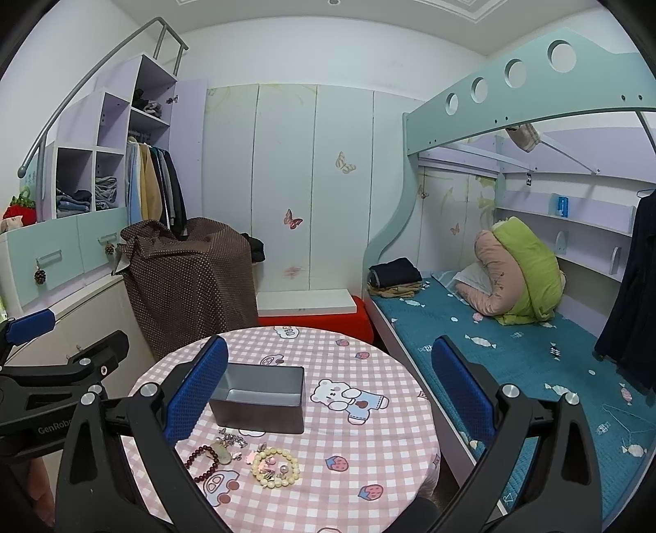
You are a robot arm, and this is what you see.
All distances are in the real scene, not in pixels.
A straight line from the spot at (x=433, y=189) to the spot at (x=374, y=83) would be 0.90m long.
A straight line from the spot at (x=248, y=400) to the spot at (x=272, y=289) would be 1.39m long.
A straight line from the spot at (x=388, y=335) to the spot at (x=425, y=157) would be 1.21m long.
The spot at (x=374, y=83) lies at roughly 1.44m from the camera.
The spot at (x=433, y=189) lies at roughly 1.67m from the camera.
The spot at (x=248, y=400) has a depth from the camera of 0.39m.
